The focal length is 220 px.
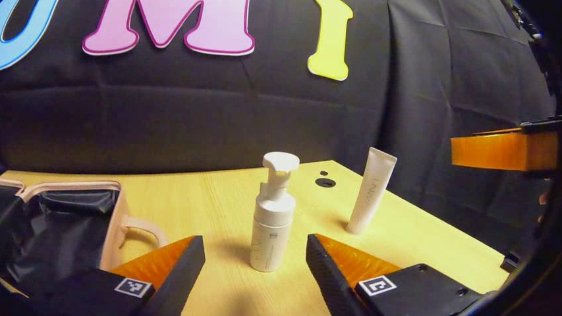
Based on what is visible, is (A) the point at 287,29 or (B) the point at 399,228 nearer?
(B) the point at 399,228

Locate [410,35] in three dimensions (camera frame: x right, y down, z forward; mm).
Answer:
(550, -540, 601)

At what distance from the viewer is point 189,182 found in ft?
1.517

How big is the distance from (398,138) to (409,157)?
97 millimetres

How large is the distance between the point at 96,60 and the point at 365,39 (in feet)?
2.449

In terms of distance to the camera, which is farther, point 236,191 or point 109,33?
point 236,191

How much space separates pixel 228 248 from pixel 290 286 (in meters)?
0.114

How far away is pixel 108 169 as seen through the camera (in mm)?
392

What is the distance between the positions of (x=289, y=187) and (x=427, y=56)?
792mm

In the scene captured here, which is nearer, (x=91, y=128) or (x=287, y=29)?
(x=91, y=128)

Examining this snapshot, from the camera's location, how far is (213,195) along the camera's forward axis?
0.429m

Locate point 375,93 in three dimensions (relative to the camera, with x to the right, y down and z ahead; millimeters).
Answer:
(338, -250, 670)

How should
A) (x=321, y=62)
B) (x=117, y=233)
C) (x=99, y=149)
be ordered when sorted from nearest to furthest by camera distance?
(x=117, y=233) → (x=99, y=149) → (x=321, y=62)

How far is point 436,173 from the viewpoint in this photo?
693 mm

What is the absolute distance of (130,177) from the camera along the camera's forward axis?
423 millimetres

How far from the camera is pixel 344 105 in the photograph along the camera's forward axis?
0.613m

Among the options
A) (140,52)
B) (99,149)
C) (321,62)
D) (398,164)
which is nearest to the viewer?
(140,52)

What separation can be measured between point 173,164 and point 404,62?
0.871 meters

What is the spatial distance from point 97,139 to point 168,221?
263mm

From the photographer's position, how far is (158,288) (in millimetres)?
68

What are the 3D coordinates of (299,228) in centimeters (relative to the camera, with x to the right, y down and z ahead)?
(3.4, 14.0, 35.7)

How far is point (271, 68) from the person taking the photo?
450 millimetres

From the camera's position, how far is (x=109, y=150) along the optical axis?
1.190 ft
